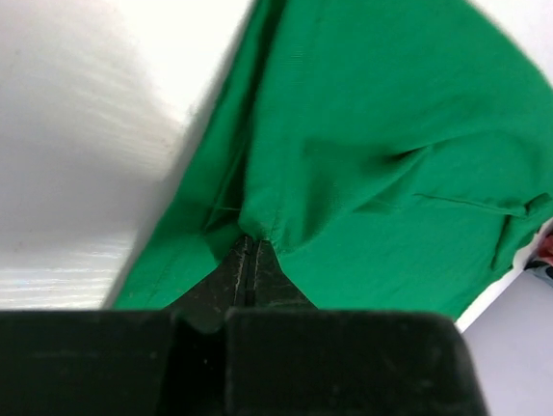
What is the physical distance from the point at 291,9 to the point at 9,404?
0.384 ft

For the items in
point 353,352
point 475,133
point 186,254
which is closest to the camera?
point 353,352

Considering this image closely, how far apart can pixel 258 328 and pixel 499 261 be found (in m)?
0.55

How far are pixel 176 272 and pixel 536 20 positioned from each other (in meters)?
0.23

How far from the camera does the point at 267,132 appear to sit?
138mm

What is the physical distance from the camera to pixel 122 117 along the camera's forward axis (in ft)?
0.35

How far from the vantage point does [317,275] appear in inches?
9.49

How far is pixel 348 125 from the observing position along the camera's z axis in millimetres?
165

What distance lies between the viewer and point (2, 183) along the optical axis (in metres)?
0.10

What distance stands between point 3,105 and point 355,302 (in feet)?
0.89

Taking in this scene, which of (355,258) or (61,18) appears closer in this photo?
(61,18)

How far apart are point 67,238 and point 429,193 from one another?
0.711ft

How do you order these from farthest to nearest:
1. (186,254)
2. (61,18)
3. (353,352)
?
1. (186,254)
2. (61,18)
3. (353,352)

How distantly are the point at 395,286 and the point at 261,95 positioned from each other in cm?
25.7

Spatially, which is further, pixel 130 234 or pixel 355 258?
pixel 355 258

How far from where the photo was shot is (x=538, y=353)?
0.82 meters

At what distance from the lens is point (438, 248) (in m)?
0.34

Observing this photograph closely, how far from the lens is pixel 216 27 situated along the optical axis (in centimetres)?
10.6

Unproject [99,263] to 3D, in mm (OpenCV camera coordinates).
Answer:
(-64, 20, 135)

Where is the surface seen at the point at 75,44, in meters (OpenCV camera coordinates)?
(-0.048, -0.039, 0.089)

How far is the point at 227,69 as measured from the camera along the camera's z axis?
4.57 inches

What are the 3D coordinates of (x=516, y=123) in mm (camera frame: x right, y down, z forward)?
(147, -52, 232)

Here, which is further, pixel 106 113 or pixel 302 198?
pixel 302 198
